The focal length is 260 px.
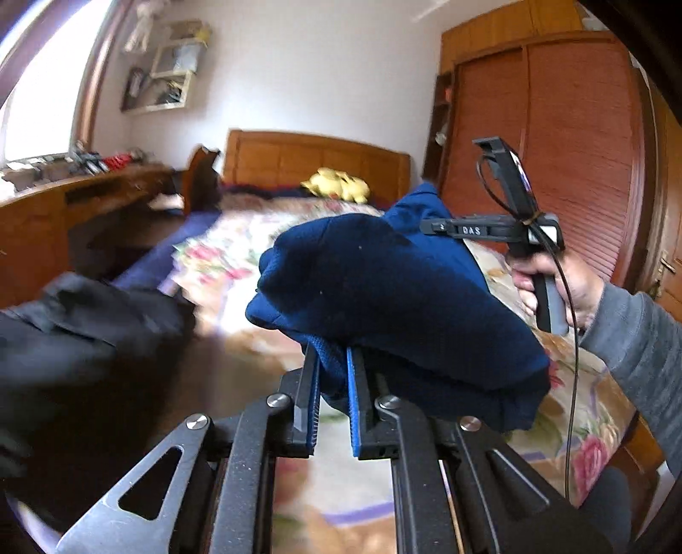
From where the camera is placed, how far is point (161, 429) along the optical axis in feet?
0.70

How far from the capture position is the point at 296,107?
1593mm

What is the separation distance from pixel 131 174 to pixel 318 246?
1.59 metres

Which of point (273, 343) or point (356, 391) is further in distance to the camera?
point (273, 343)

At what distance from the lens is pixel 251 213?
1229 millimetres

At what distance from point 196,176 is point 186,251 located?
1.983 feet

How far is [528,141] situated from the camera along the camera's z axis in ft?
2.97

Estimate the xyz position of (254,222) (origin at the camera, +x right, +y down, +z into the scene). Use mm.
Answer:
(-339, -280, 1073)

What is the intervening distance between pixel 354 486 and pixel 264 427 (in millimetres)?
204

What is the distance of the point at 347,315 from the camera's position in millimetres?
116

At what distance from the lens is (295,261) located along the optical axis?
0.368 feet

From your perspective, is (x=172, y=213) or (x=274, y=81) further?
(x=274, y=81)

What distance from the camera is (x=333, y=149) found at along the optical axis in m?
1.75

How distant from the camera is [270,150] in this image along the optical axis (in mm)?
1630

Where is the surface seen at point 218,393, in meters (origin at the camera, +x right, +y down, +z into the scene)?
(-0.143, 0.131, 0.286)

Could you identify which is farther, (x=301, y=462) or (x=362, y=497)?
(x=301, y=462)

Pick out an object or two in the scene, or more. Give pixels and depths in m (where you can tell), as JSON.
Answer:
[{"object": "flowered bed quilt", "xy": [222, 256], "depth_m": 0.686}, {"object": "wooden wardrobe", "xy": [576, 149]}, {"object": "dark blue garment", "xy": [384, 290], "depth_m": 0.116}]

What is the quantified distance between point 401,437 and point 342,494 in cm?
19.7
